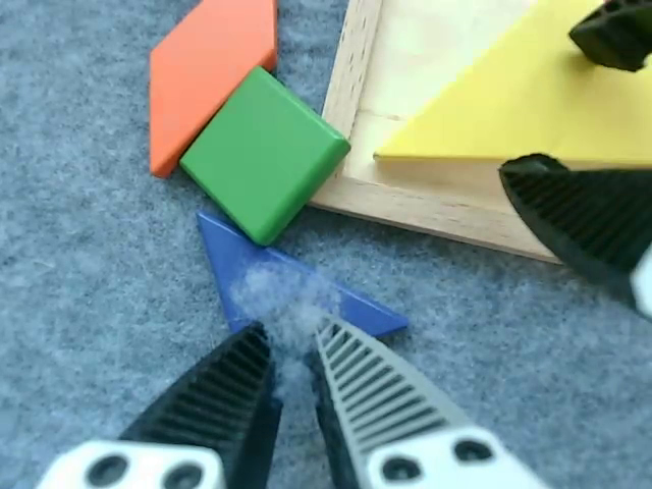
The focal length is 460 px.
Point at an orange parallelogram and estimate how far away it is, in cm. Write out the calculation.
Location: (209, 71)
Endpoints: (165, 37), (226, 98)
Apparent span = sqrt((226 - 165)**2 + (98 - 37)**2) = 86 px
Actual span ~ 2.5 cm
Depth = focal length * actual span / apparent span = 460 * 2.5 / 86 = 13.4 cm
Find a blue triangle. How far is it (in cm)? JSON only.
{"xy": [255, 275], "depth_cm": 12.3}
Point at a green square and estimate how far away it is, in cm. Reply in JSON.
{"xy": [265, 153], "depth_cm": 11.9}
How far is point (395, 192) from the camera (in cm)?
12.4
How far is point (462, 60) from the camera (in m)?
0.132
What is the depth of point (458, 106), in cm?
12.4
